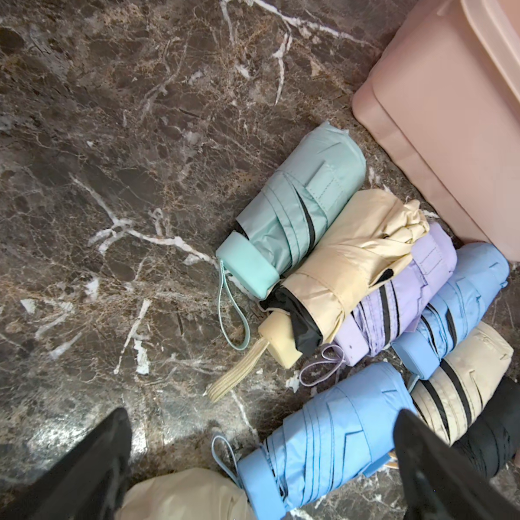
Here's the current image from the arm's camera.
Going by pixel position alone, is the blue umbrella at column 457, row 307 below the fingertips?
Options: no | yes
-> no
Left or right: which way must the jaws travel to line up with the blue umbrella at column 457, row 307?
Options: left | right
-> right
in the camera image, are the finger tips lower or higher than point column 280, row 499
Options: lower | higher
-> higher
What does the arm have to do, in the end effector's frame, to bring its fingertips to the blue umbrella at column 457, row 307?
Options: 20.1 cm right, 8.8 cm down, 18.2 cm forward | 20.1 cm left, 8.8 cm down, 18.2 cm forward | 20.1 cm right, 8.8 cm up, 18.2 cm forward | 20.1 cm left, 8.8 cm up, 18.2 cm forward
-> 20.1 cm right, 8.8 cm down, 18.2 cm forward
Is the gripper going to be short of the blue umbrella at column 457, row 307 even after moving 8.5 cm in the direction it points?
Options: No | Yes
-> Yes
